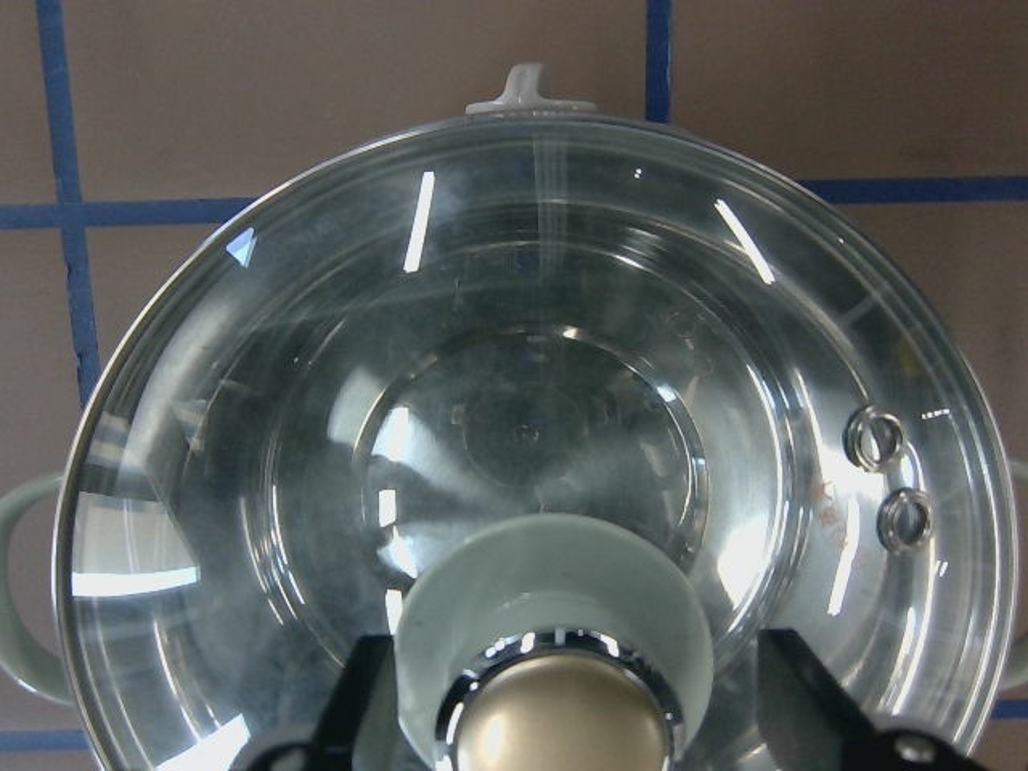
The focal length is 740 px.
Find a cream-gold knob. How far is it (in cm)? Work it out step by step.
Location: (562, 710)
Edges: (465, 712), (659, 712)
Span in pixels = 659 - 465 = 194 px
True span ≈ 3.5 cm
Distance from the camera = focal length · true span / span in pixels = 740 · 3.5 / 194 = 13.4 cm
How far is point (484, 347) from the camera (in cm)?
24.1
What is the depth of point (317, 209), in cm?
17.7
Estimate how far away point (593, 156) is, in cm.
18.0
